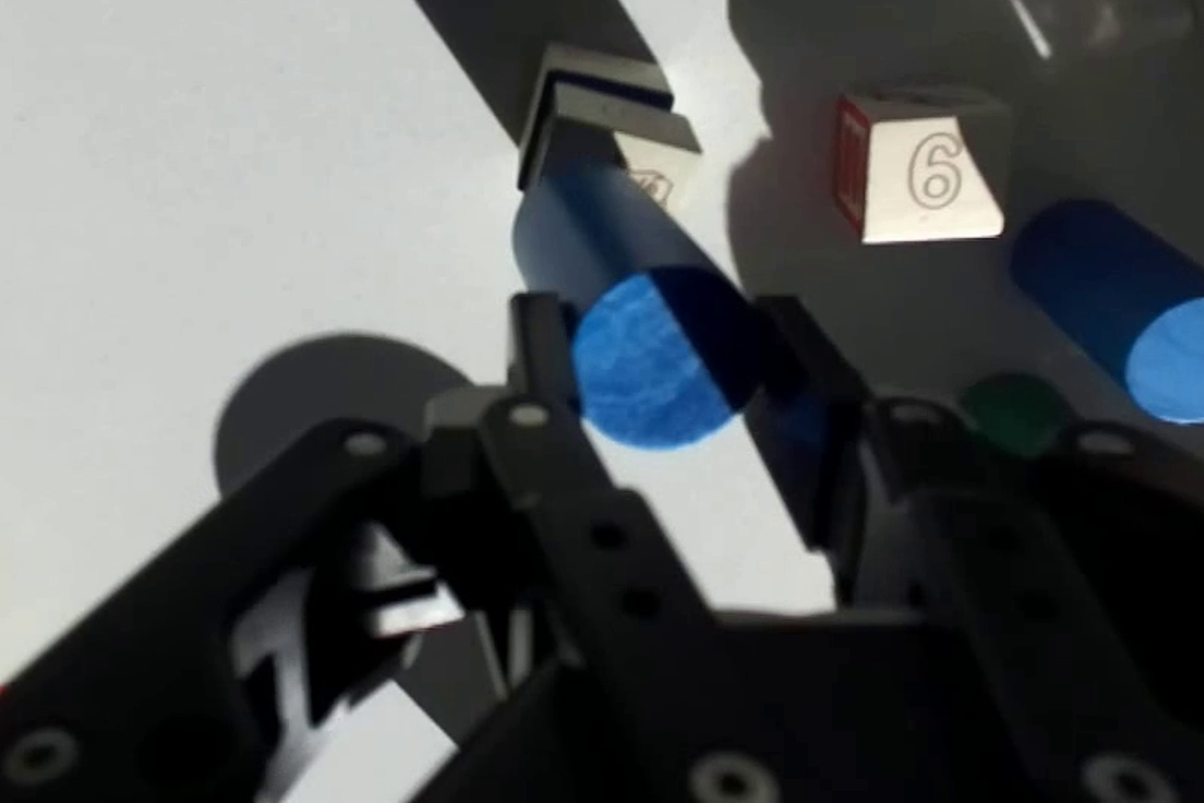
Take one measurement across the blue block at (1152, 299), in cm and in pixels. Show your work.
True size ≈ 2.8 cm
Endpoints: (1093, 359), (1191, 260)
Size in pixels = √((1191 - 1093)² + (359 - 260)²) = 139 px
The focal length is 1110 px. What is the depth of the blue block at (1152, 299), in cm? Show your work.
Depth = focal length · true size / size in pixels = 1110 · 2.8 / 139 = 22.4 cm
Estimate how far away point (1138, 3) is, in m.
0.255
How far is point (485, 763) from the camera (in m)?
0.081
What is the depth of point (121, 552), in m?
0.339
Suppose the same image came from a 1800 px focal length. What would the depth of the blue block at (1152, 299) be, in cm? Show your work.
Depth = focal length · true size / size in pixels = 1800 · 2.8 / 139 = 36.3 cm
